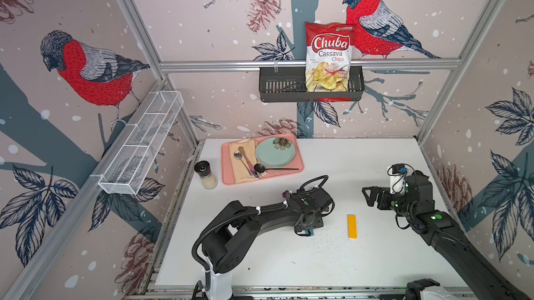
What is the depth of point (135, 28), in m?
0.82
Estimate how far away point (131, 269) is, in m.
0.80
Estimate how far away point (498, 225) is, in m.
0.81
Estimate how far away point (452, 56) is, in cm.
93.0
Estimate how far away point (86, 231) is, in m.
0.64
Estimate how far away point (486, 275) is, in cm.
45.4
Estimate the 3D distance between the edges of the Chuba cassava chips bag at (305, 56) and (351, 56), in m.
0.17
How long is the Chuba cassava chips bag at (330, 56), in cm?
24.1
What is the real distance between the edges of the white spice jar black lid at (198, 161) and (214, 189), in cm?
14.2
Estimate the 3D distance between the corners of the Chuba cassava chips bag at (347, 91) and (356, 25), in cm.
22.9
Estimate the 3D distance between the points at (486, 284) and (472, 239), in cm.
59.7
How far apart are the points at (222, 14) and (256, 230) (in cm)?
75.9
